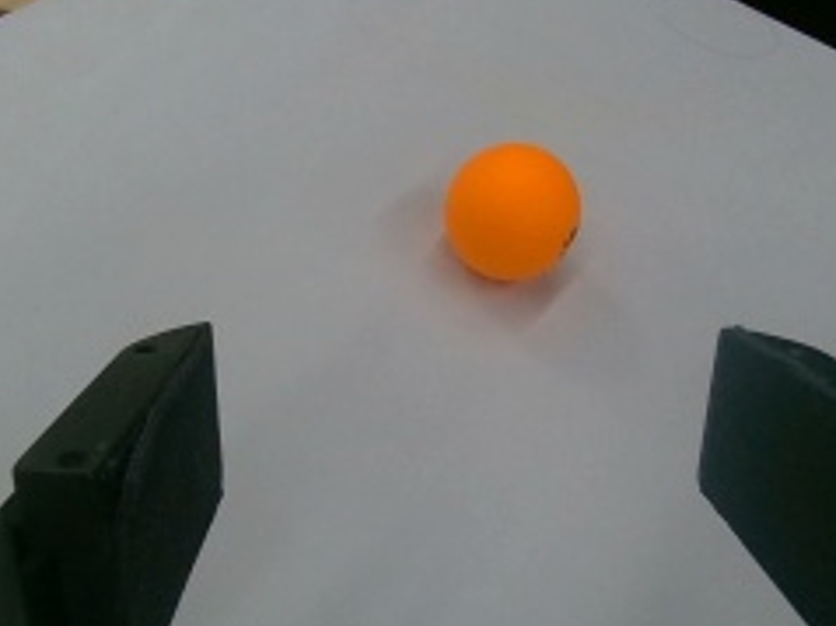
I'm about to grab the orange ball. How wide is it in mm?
around 38 millimeters
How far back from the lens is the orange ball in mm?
around 214 millimeters
